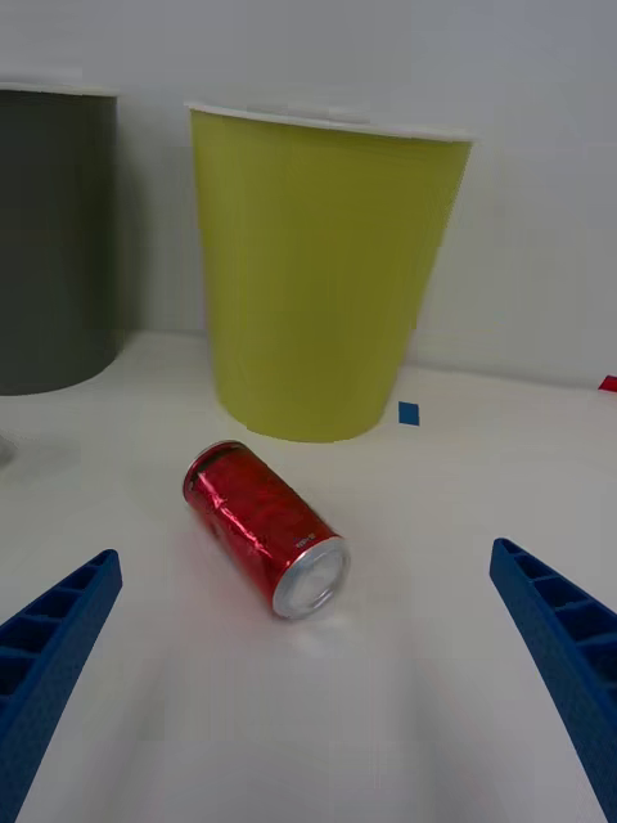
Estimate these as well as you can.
What is the real-world size of the red can at its longest in m?
Approximately 0.112 meters.

Report the depth value at the red can. Give it in m.
Approximately 0.264 meters.

How wide do my fingers need to spread to hold the red can in m?
Approximately 0.051 meters.

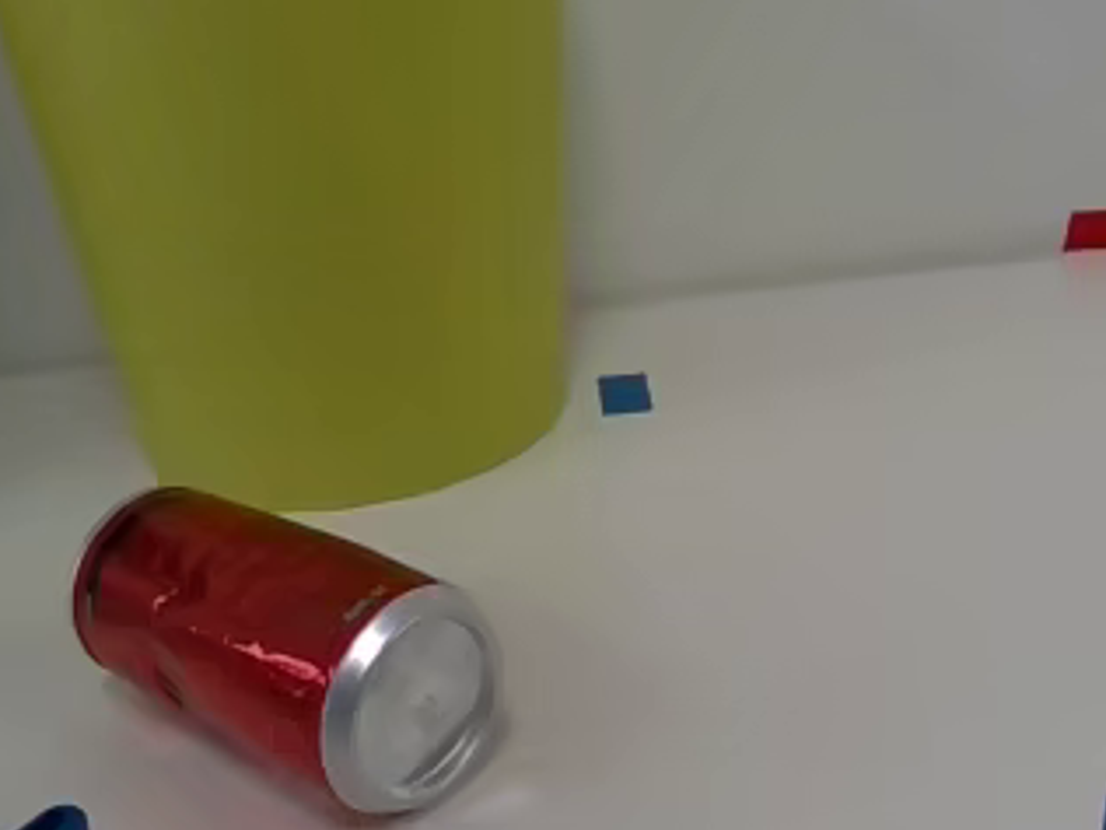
What is the real-world size of the glossy red can at its longest in m?
Approximately 0.112 meters.

Report the depth value at the glossy red can. Give it in m.
Approximately 0.292 meters.

How wide do my fingers need to spread to hold the glossy red can in m?
Approximately 0.055 meters.

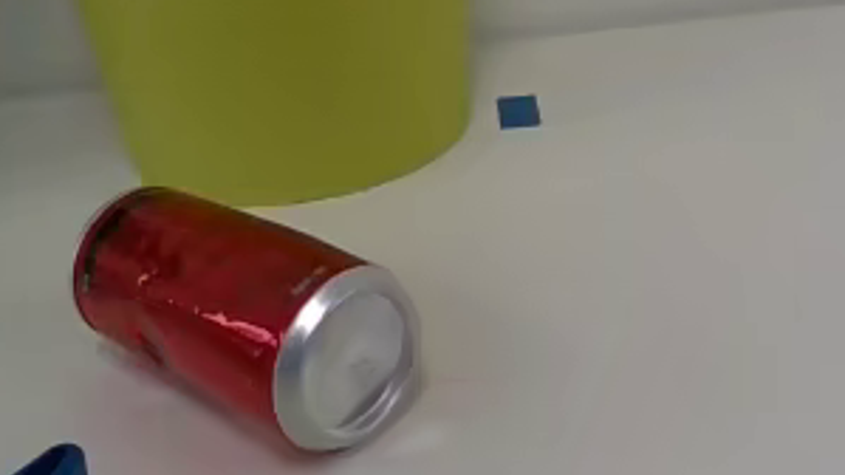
Report the depth value at the glossy red can. Give it in m.
Approximately 0.294 meters.

